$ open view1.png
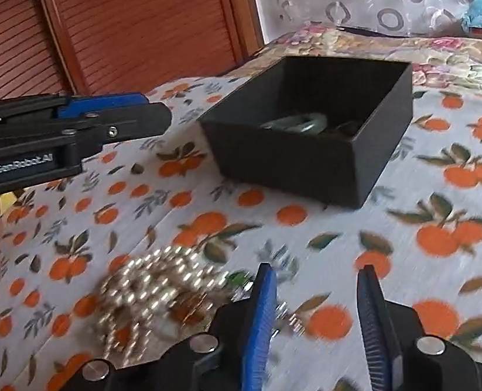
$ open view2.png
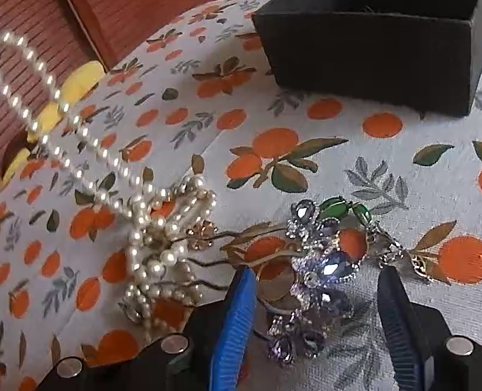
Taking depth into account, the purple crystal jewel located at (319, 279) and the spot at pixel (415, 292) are 0.037 meters apart.
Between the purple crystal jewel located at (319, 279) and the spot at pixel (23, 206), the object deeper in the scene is the spot at pixel (23, 206).
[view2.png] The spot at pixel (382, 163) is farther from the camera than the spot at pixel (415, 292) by 0.044 meters.
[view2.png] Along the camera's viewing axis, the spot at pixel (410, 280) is 0.122 meters out.
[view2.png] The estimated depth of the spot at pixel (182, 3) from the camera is 1.005 meters.
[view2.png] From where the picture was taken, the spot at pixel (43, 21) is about 0.727 meters away.
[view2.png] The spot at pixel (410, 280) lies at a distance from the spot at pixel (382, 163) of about 0.063 meters.
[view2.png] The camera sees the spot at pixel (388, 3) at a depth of 0.240 meters.
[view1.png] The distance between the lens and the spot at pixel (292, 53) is 1.277 meters.
